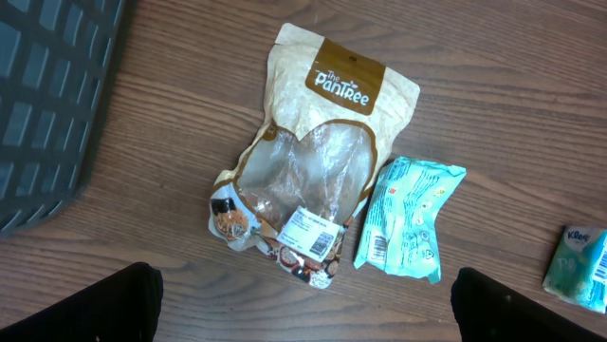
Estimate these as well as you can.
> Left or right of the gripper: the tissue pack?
To center on the tissue pack, the arm must translate right.
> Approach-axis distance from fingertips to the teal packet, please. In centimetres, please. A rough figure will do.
The forward offset of the teal packet from the gripper's fingertips along the gripper's axis is 17 cm.
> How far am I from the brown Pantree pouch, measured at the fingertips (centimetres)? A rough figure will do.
The brown Pantree pouch sits 19 cm from the gripper's fingertips.
